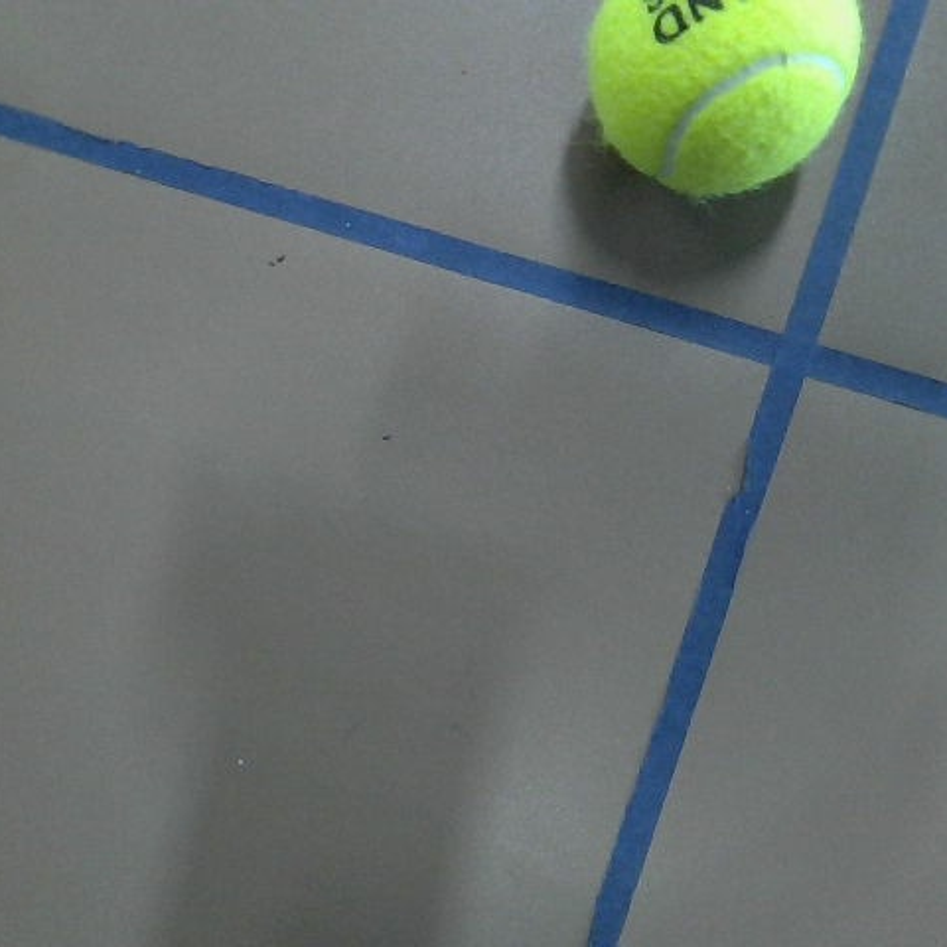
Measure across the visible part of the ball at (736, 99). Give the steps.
True size: about 6.3 cm
Edge pixels: (592, 99), (847, 99)
Size in pixels = 847 - 592 = 255 px
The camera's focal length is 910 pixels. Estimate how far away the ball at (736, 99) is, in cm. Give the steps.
Distance = focal length * true size / size in pixels = 910 * 6.3 / 255 = 22.5 cm
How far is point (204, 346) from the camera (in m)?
0.29
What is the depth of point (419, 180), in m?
0.28
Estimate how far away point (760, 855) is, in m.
0.27
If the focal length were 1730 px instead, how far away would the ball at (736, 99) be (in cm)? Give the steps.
Distance = focal length * true size / size in pixels = 1730 * 6.3 / 255 = 42.7 cm
